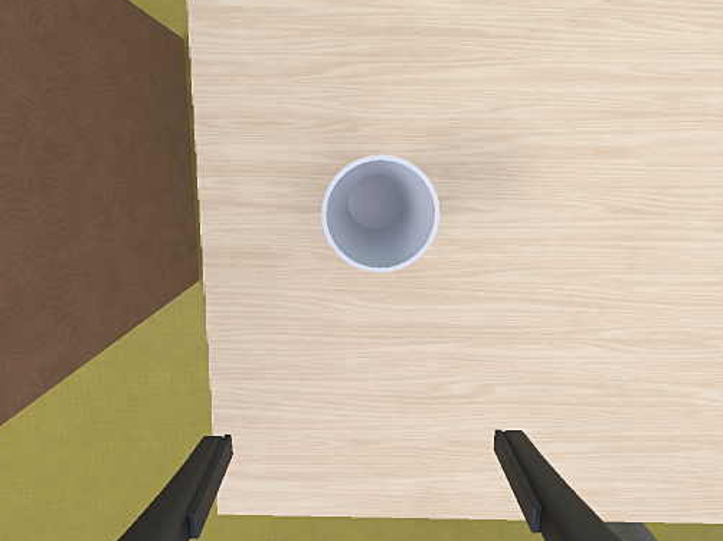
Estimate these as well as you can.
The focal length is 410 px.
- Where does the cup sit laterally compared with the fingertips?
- right by 0.8 inches
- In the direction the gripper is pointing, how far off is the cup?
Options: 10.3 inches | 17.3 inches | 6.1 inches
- 10.3 inches
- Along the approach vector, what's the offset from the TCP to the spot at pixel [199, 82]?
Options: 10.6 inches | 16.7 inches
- 10.6 inches
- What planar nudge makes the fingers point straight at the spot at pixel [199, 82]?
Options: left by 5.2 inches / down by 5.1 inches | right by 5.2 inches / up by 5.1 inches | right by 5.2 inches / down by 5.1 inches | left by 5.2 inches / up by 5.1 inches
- left by 5.2 inches / up by 5.1 inches
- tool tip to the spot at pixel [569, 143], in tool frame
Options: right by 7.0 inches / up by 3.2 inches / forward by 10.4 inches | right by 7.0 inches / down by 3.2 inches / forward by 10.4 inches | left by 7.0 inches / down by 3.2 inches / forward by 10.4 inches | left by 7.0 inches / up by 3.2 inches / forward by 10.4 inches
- right by 7.0 inches / up by 3.2 inches / forward by 10.4 inches
